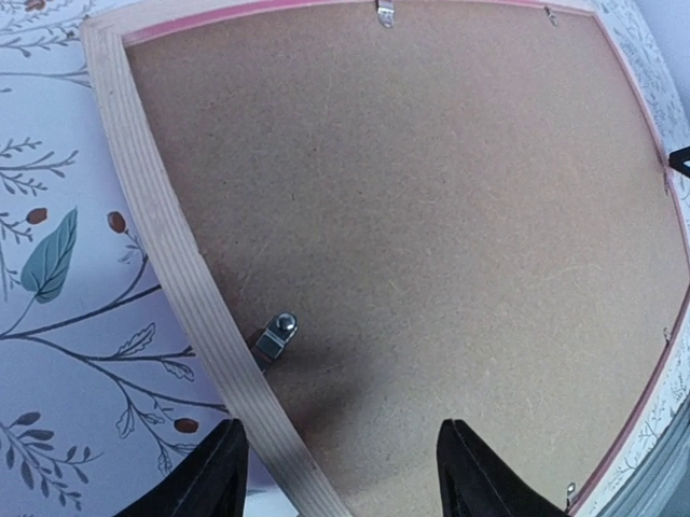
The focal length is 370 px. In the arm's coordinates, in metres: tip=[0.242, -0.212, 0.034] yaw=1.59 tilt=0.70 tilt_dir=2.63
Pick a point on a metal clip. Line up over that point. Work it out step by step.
Metal clip: at (272, 344)
Going straight down, the gripper lands at: (311, 413)
Error right in the picture ≈ -0.013 m
Error up in the picture ≈ 0.025 m
Picture right, in the arm's axes = (cos(yaw), sin(yaw)) = (cos(1.59), sin(1.59)) = (-0.019, 1.000)
Picture up, in the arm's axes = (-sin(yaw), cos(yaw)) = (-1.000, -0.019)
Move = error right * picture right + error up * picture up = -0.013 * (-0.019, 1.000) + 0.025 * (-1.000, -0.019) = (-0.025, -0.013) m
New position = tip + move = (0.242, -0.212) + (-0.025, -0.013) = (0.217, -0.225) m
Length of the move = sqrt((-0.025)^2 + (-0.013)^2) = 0.028 m
Lined up already (within 0.02 m)? 0.028 >= 0.02, so no
